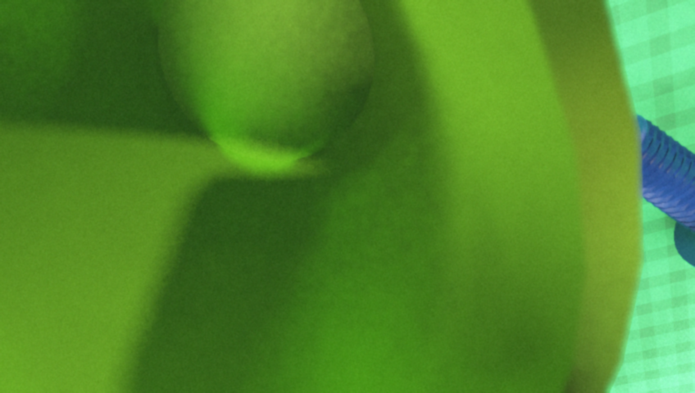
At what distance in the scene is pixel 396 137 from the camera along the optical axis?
8.8 cm

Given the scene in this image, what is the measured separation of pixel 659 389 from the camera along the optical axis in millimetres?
175

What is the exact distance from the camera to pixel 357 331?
0.071 meters

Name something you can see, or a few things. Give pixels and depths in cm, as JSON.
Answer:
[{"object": "bolt", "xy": [670, 182], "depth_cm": 11.3}, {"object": "cup", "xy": [315, 196], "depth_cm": 11.3}]

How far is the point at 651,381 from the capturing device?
0.567 ft

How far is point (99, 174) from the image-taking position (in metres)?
0.098

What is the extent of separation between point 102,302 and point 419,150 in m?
0.064

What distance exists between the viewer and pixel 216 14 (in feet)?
0.384

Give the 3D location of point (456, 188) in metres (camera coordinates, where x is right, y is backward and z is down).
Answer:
(0.013, -0.053, -0.001)

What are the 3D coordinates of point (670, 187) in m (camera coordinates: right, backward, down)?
(0.079, -0.112, -0.002)

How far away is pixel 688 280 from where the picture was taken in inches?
5.94

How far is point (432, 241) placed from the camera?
6.1 cm

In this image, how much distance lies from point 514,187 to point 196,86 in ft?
0.362
